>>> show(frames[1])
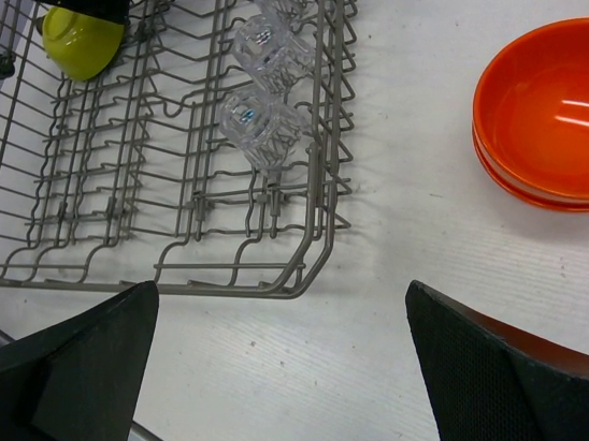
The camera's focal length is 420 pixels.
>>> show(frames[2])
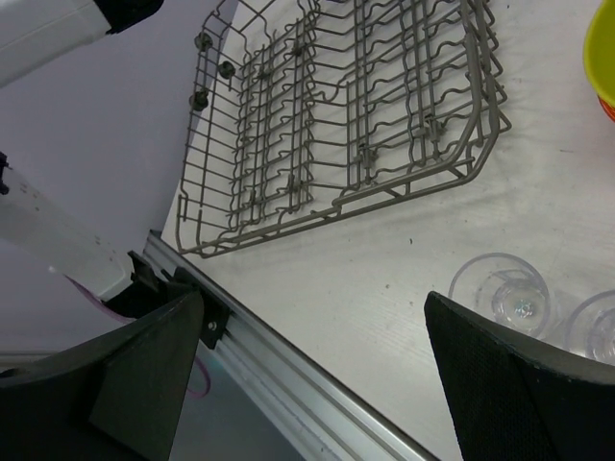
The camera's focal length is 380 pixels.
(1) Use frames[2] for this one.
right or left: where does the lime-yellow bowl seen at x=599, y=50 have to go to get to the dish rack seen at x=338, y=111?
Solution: left
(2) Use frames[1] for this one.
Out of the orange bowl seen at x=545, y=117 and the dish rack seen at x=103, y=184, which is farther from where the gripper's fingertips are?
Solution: the dish rack
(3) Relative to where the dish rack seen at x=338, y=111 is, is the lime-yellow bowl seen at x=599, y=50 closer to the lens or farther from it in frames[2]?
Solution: closer
